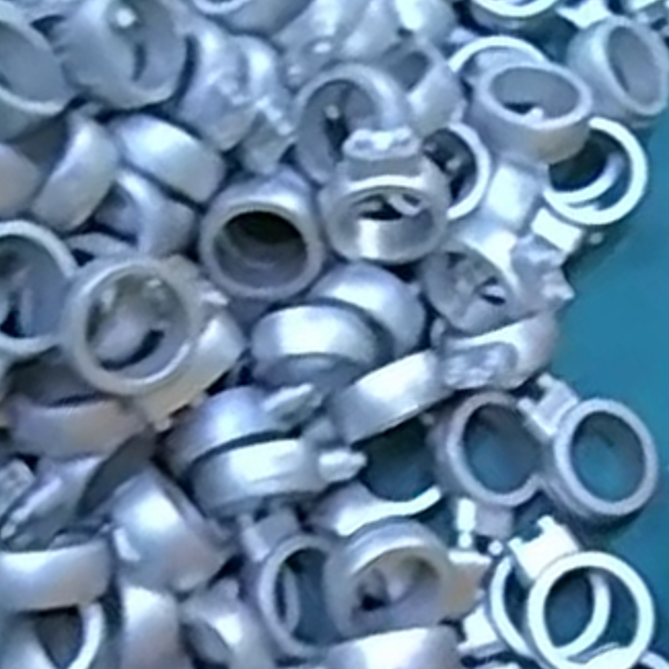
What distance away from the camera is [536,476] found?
318 millimetres

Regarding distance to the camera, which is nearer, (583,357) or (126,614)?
(126,614)

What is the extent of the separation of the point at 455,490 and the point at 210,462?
2.09 inches

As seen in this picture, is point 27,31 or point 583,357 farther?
point 583,357

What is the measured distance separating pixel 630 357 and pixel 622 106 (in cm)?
5.8

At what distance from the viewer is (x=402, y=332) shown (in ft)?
1.007

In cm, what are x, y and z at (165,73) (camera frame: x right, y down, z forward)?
(-3.5, -5.4, 30.2)

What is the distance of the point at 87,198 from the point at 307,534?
84mm

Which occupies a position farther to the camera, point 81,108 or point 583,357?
point 583,357

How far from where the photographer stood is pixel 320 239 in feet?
1.002

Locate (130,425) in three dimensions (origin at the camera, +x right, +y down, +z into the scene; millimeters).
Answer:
(-39, 17, 288)

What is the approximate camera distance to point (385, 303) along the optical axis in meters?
0.307

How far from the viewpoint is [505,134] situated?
0.313m

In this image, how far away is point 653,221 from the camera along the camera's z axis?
13.53 inches

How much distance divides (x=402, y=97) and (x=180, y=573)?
4.21 inches

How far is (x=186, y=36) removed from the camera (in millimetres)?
303

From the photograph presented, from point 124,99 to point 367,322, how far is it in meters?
0.067

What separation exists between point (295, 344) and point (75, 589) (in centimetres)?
6.5

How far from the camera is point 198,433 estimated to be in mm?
305

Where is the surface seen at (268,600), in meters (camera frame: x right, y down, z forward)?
(-0.013, 0.054, 0.302)

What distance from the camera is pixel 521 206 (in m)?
0.319
